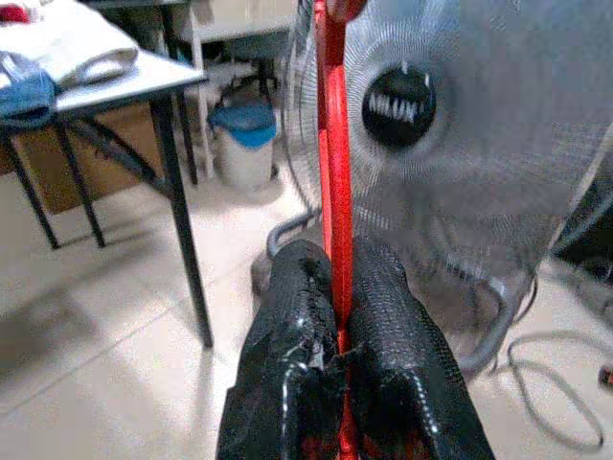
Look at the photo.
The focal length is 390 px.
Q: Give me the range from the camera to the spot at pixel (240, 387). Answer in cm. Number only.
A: 6.1
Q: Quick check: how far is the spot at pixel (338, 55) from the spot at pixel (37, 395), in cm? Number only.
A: 109.9
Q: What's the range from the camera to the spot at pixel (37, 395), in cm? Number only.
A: 87.8
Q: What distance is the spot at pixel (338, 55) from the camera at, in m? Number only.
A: 0.067
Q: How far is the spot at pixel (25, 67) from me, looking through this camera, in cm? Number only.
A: 46.4
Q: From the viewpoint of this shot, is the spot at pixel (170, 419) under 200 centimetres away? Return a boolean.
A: true
